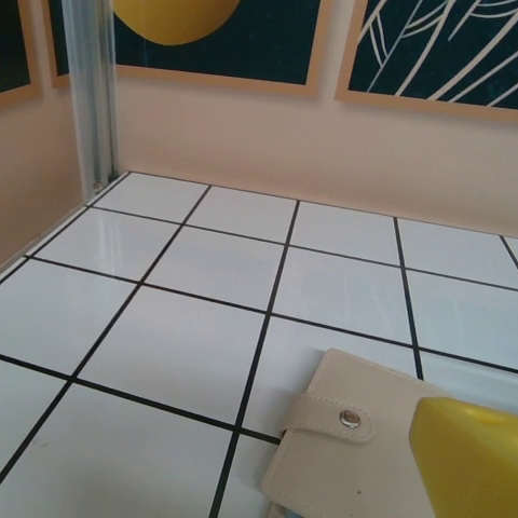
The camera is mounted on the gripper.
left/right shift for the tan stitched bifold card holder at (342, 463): 7.1 cm right
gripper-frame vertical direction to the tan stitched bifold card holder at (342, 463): down
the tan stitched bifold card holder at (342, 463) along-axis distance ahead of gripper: 7.6 cm
